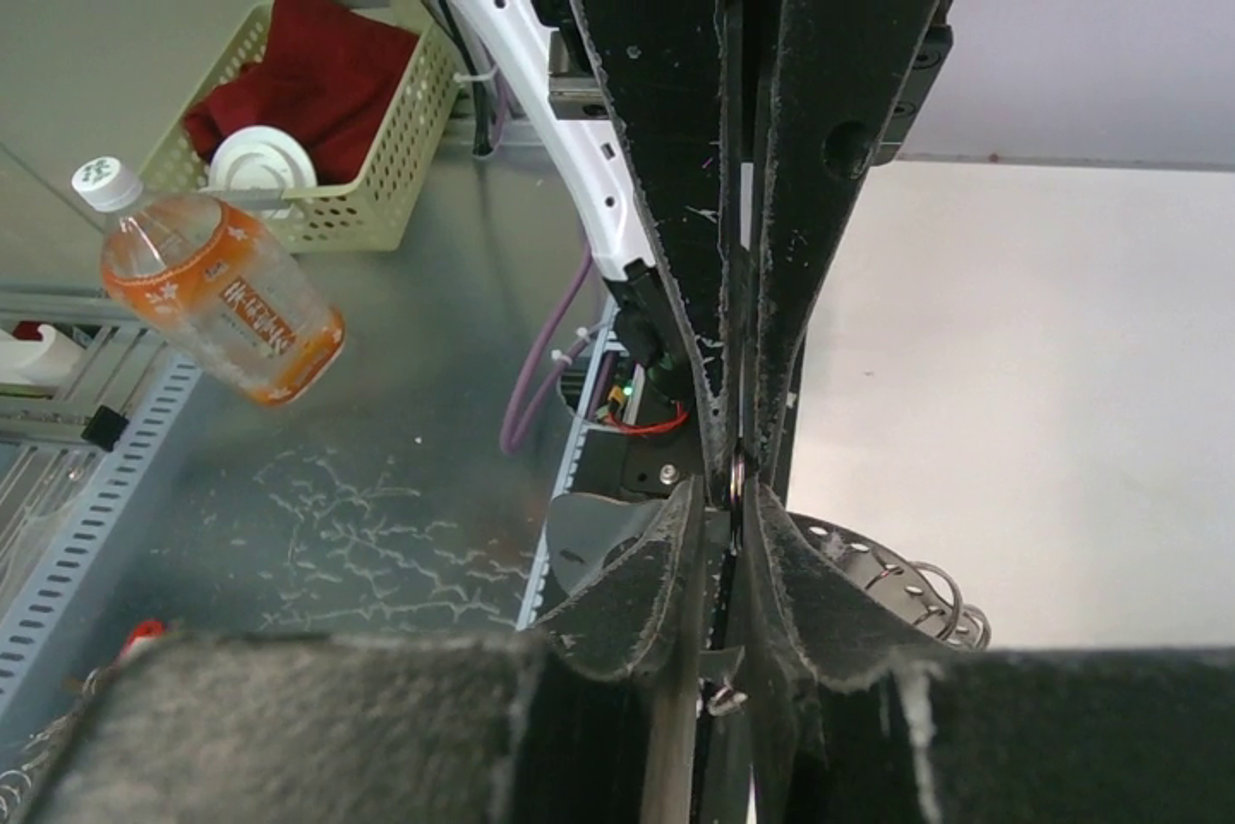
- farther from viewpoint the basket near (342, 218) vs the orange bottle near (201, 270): the basket
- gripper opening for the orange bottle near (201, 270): 9.3 cm
